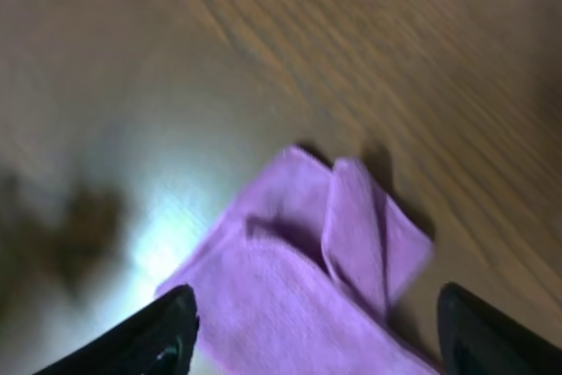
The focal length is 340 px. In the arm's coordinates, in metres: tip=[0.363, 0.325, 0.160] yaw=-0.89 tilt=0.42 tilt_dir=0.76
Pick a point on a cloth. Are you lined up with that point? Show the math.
Cloth: pixel (309, 258)
Spot straight below the gripper: (320, 229)
Error right in the picture ≈ -0.008 m
Error up in the picture ≈ -0.023 m
Picture right, in the arm's axes = (cos(yaw), sin(yaw)) = (cos(-0.89), sin(-0.89)) = (0.629, -0.777)
Picture up, in the arm's axes = (-sin(yaw), cos(yaw)) = (0.777, 0.629)
Move = error right × picture right + error up × picture up = -0.008 × (0.629, -0.777) + (-0.023) × (0.777, 0.629) = (-0.023, -0.008) m
Target = tip + move = (0.363, 0.325) + (-0.023, -0.008) = (0.340, 0.317) m
Distance to move = √((-0.023)² + (-0.008)²) = 0.024 m
Lined up (within 0.02 m)? 0.024 ≥ 0.02, so no
